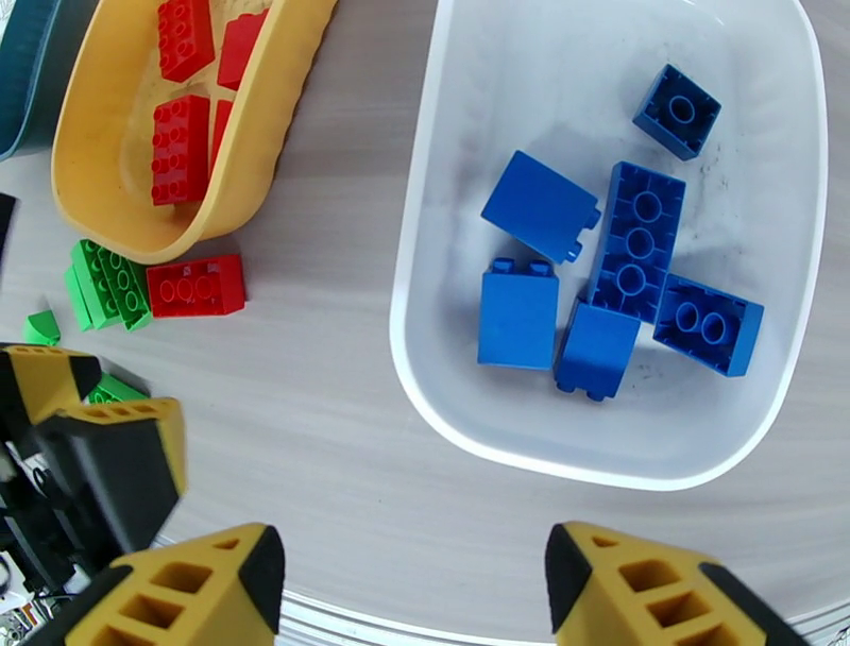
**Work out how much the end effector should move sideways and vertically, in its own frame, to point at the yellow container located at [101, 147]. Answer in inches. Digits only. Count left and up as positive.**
8.6, 3.6

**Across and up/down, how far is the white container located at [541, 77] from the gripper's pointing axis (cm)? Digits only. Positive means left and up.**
-5.3, 10.7

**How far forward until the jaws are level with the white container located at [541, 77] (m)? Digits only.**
0.155

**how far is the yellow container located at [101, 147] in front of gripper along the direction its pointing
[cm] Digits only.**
19.3

